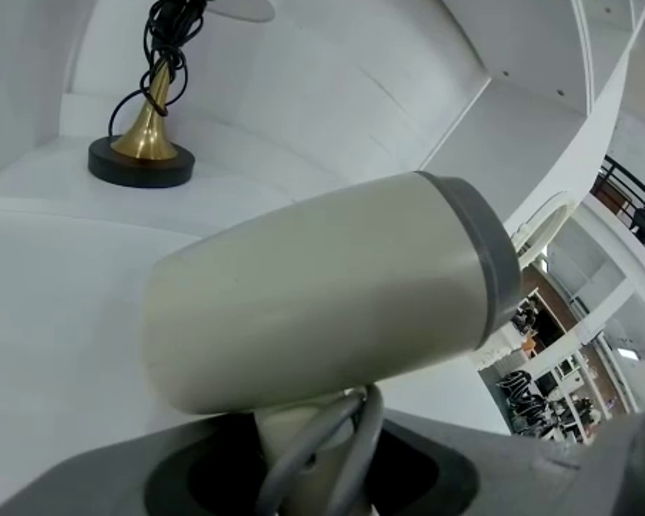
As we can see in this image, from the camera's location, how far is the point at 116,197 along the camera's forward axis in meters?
0.155

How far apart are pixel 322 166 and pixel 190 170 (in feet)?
0.841

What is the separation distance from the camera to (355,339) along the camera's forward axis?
53mm

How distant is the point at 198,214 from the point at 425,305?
223mm

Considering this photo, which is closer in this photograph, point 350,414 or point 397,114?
point 350,414

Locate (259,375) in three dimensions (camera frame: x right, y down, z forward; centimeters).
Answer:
(-1.8, 3.4, 5.4)

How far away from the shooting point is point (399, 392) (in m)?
0.178

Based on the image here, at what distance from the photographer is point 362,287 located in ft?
0.174

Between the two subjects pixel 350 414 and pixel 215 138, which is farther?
pixel 215 138

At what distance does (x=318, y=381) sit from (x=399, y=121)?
514mm

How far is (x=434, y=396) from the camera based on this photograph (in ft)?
0.659

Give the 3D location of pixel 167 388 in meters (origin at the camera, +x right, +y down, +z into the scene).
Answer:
(-0.055, 0.044, 0.055)

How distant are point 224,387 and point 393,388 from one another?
182 mm

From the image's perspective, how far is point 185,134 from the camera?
282 mm

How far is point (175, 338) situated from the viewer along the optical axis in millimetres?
54

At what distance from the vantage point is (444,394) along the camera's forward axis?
0.215 m

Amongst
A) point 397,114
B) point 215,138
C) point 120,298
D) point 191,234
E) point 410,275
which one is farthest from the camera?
point 397,114

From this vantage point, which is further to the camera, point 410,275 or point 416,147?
point 416,147

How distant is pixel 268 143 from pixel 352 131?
16.4cm

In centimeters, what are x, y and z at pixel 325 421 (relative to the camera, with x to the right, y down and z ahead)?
(0.2, 5.1, 5.6)

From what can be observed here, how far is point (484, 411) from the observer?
23.5cm

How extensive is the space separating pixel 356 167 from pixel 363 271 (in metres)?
0.453

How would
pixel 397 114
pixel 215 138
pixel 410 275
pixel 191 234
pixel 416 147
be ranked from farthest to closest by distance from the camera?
1. pixel 416 147
2. pixel 397 114
3. pixel 215 138
4. pixel 191 234
5. pixel 410 275
